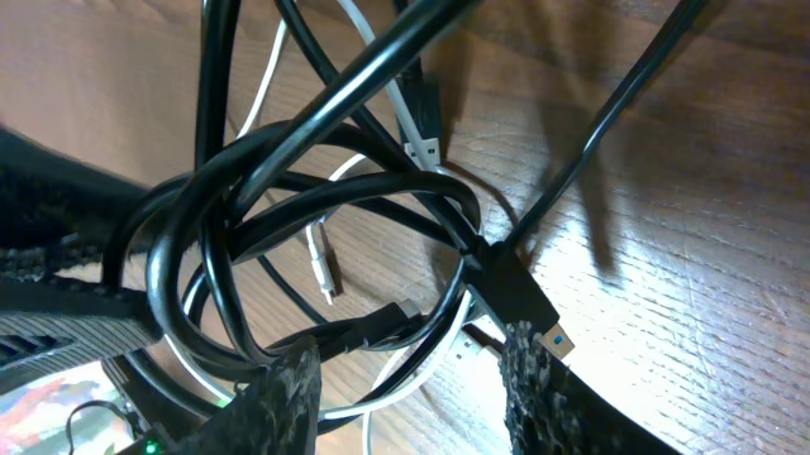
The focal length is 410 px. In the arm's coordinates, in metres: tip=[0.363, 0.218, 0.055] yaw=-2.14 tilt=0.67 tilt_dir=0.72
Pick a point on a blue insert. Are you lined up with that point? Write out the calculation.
Blue insert: pixel (561, 339)
Going straight down, the gripper lands at: (478, 316)
Gap right in the picture ≈ 0.018 m
Gap up in the picture ≈ -0.012 m
Picture right, in the arm's axes = (cos(yaw), sin(yaw)) = (cos(-2.14), sin(-2.14)) = (-0.539, -0.842)
Picture up, in the arm's axes = (-sin(yaw), cos(yaw)) = (0.842, -0.539)
Move = gap right * picture right + gap up * picture up = 0.018 * (-0.539, -0.842) + (-0.012) * (0.842, -0.539) = (-0.020, -0.009) m
Goal = tip + move = (0.363, 0.218) + (-0.020, -0.009) = (0.343, 0.209) m
Distance to move = sqrt((-0.020)^2 + (-0.009)^2) = 0.022 m
Lined up (within 0.02 m)? 0.022 >= 0.02, so no
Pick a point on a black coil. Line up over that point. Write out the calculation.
Black coil: pixel (253, 190)
Going straight down, the gripper lands at: (478, 316)
Gap right in the picture ≈ -0.023 m
Gap up in the picture ≈ 0.043 m
Picture right, in the arm's axes = (cos(yaw), sin(yaw)) = (cos(-2.14), sin(-2.14)) = (-0.539, -0.842)
Picture up, in the arm's axes = (-sin(yaw), cos(yaw)) = (0.842, -0.539)
Move = gap right * picture right + gap up * picture up = -0.023 * (-0.539, -0.842) + 0.043 * (0.842, -0.539) = (0.049, -0.004) m
Goal = tip + move = (0.363, 0.218) + (0.049, -0.004) = (0.412, 0.214) m
Distance to move = sqrt(0.049^2 + (-0.004)^2) = 0.049 m
Lined up before the move (within 0.02 m)? 0.049 >= 0.02, so no
